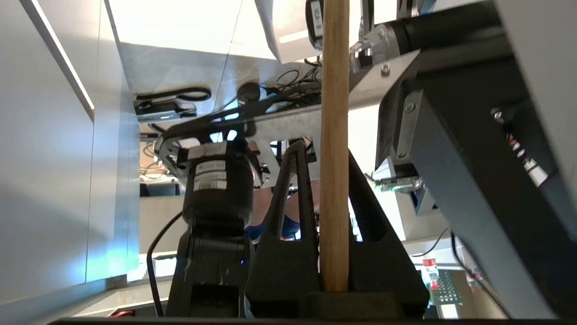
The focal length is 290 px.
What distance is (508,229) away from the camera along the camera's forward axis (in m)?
0.218

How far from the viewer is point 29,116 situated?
0.349 metres

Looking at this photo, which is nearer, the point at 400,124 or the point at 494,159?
the point at 494,159

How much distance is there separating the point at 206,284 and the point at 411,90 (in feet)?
0.992

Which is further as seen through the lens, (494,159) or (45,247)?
(45,247)

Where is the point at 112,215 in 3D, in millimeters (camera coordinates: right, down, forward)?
(-479, 134, 792)

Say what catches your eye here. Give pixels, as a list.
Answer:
- light wooden chopstick (334, 113)

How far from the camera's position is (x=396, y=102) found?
12.94 inches

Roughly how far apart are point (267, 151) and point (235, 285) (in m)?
0.164

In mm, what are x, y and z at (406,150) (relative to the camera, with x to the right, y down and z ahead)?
(159, -23, 392)

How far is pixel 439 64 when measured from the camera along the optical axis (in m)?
0.315

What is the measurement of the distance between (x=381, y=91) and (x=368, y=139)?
6.5 centimetres

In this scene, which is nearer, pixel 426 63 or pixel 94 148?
pixel 426 63

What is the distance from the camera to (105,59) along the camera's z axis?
30.05 inches

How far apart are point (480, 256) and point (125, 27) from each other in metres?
1.117

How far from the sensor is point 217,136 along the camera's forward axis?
35.0 cm

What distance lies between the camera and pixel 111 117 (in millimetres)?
814

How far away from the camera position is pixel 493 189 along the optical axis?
0.236 meters
